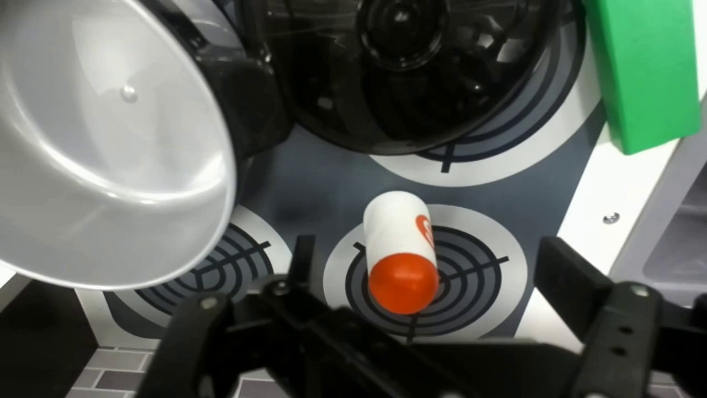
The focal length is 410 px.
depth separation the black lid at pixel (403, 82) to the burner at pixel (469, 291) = 8.2 centimetres.
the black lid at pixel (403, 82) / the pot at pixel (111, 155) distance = 14.5 centimetres.
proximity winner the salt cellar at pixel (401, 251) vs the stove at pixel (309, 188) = The salt cellar.
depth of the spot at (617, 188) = 20.2 centimetres.
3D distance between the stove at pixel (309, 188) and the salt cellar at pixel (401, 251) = 6.3 centimetres.
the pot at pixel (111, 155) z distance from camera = 19.8 centimetres.
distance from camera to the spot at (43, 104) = 18.5 centimetres.
